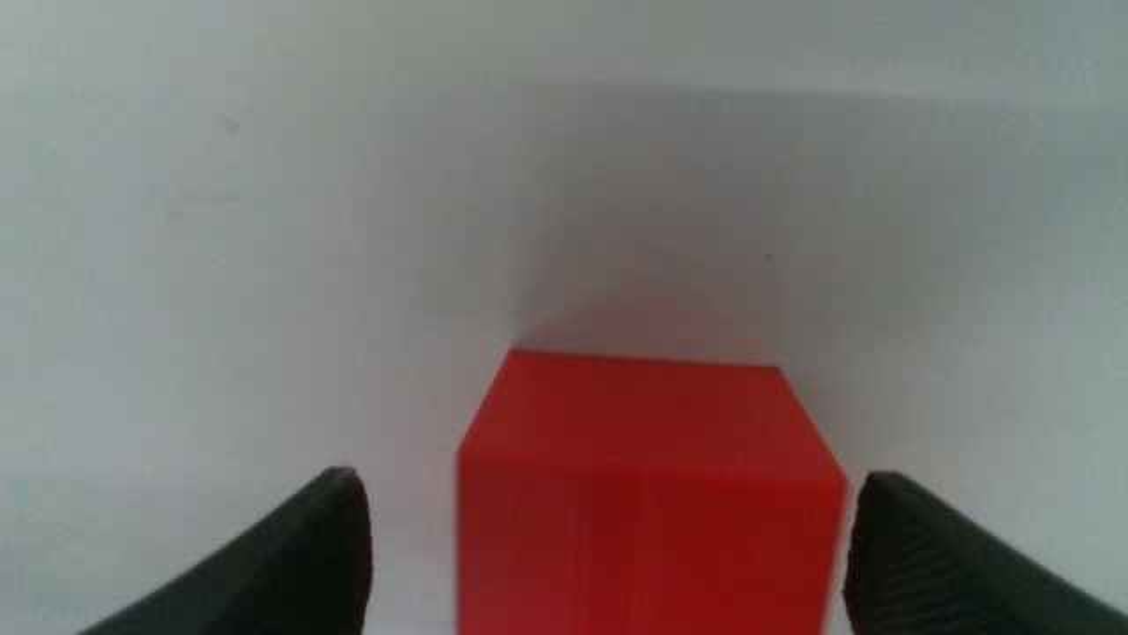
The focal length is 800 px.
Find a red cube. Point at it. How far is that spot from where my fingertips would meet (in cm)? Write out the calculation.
Where the fingertips would meet: pixel (608, 530), depth: about 11.9 cm
Red cube: pixel (644, 489), depth: about 11.4 cm
Ahead = object depth - fingertip depth = 11.4 - 11.9 = -0.5 cm
Right of the fingertips: about 0.5 cm
Down from the fingertips: about -0.7 cm
Total distance = sqrt(ahead^2 + right^2 + down^2) = sqrt((-0.5)^2 + 0.5^2 + (-0.7)^2) = 1.0 cm
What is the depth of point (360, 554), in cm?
11.7
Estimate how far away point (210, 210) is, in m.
0.159
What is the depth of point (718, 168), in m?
0.147
